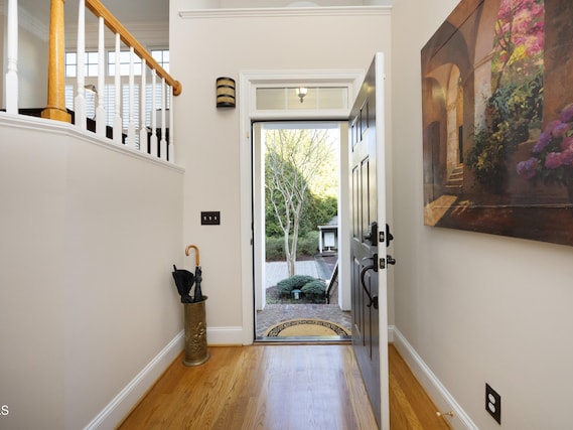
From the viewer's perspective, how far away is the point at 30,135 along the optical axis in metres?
1.16

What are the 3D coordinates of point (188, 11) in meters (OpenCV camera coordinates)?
(-0.85, -1.77, 2.42)

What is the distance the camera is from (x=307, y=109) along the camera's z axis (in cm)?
244

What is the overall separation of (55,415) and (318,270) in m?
4.96

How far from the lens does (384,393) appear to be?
52.9 inches

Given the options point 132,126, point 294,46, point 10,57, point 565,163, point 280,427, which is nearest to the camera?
point 565,163

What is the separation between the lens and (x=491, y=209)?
1.07 metres

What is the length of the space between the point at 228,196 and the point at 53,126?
134 cm

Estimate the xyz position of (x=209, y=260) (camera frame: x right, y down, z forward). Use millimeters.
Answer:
(-669, 400, 2432)

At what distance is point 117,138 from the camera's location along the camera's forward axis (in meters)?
1.61

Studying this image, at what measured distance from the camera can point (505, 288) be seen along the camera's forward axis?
1066mm

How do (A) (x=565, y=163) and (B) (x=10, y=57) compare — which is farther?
(B) (x=10, y=57)

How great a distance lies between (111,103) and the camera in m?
3.09

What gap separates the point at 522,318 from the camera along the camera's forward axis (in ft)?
3.23

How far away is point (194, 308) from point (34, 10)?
382 centimetres

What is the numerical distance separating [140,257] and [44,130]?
2.88 feet

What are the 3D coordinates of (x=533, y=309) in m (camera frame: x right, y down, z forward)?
(0.88, 0.34, 0.94)

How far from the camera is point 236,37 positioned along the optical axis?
8.03ft

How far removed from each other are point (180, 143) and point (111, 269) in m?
1.32

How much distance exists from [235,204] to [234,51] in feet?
4.48

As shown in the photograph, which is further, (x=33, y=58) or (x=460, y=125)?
(x=33, y=58)

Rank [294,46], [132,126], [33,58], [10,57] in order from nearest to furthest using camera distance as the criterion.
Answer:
[10,57] → [132,126] → [294,46] → [33,58]

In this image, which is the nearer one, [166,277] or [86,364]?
[86,364]
